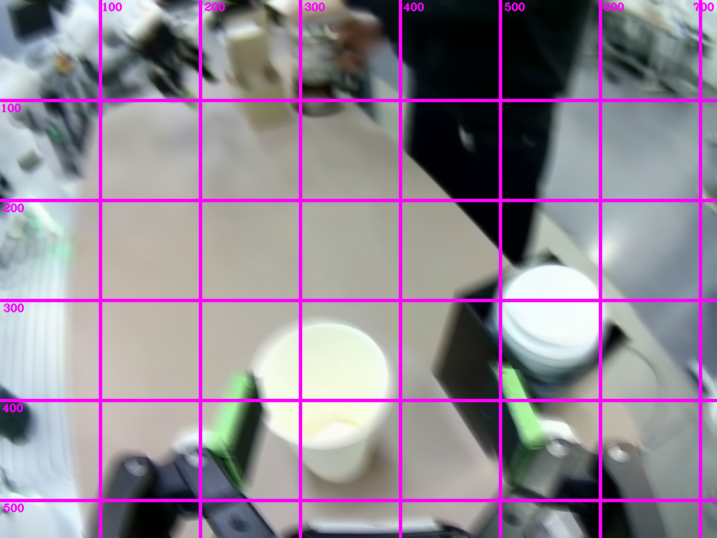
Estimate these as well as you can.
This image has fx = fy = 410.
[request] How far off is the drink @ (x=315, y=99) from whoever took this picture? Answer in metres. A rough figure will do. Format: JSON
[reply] {"result_m": 0.78}
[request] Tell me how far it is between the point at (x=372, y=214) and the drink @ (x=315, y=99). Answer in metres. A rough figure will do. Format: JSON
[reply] {"result_m": 0.35}
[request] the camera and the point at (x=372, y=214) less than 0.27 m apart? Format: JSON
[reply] {"result": false}
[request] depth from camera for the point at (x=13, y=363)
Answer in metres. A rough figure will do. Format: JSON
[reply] {"result_m": 0.57}
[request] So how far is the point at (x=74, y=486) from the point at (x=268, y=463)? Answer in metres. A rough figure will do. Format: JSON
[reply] {"result_m": 0.38}
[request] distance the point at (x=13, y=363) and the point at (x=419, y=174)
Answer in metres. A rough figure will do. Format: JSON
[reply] {"result_m": 0.84}
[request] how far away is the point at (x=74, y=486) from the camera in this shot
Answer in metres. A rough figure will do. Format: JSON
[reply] {"result_m": 0.45}
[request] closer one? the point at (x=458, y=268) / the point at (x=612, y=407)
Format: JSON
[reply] {"result": "point at (x=612, y=407)"}
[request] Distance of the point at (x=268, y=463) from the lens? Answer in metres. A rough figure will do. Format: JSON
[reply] {"result_m": 0.37}
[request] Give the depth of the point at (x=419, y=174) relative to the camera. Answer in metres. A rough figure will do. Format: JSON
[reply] {"result_m": 0.66}
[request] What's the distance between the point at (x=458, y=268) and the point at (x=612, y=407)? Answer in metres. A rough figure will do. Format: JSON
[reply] {"result_m": 0.26}
